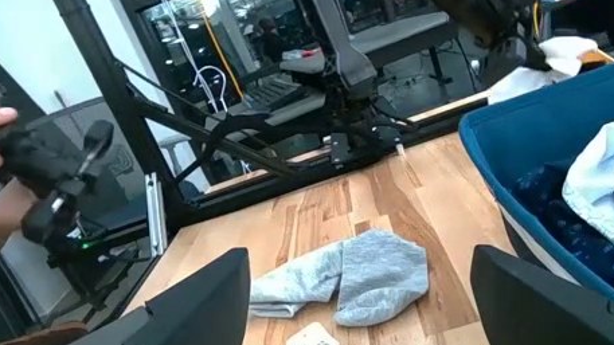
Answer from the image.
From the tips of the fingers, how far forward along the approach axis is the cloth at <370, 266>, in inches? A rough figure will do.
Approx. 11in.
